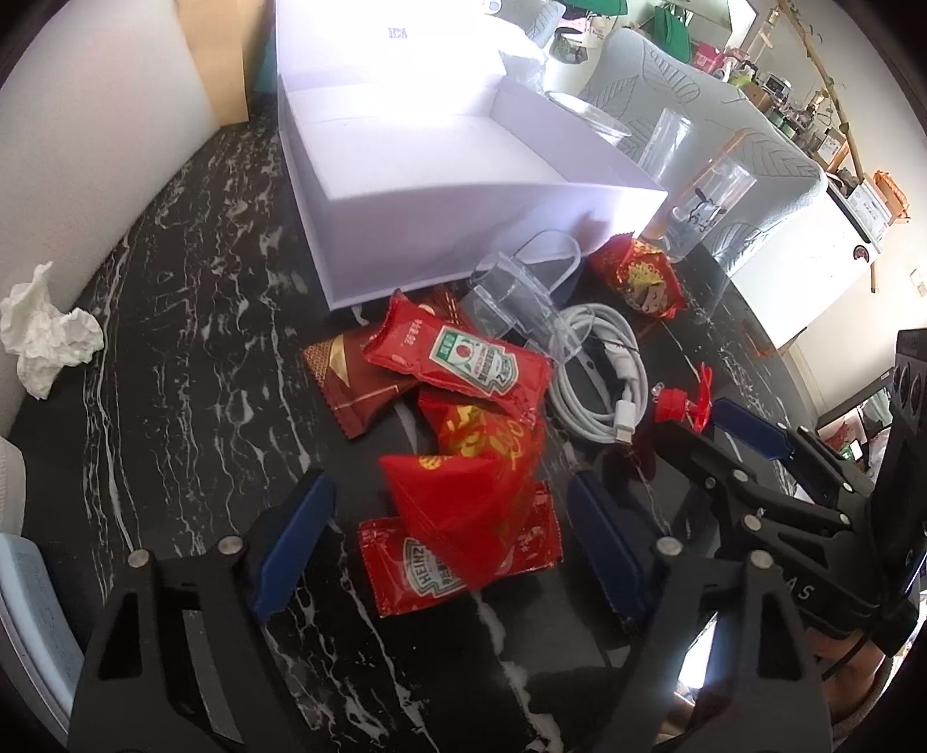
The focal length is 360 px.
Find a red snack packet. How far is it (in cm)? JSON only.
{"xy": [413, 341], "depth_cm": 13.5}
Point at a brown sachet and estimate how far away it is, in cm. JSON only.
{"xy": [355, 388], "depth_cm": 13.2}
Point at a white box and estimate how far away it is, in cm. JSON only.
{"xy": [423, 163], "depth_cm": 23.0}
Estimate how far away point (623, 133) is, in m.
0.257
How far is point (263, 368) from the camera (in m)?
0.135
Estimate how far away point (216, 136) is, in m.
0.221
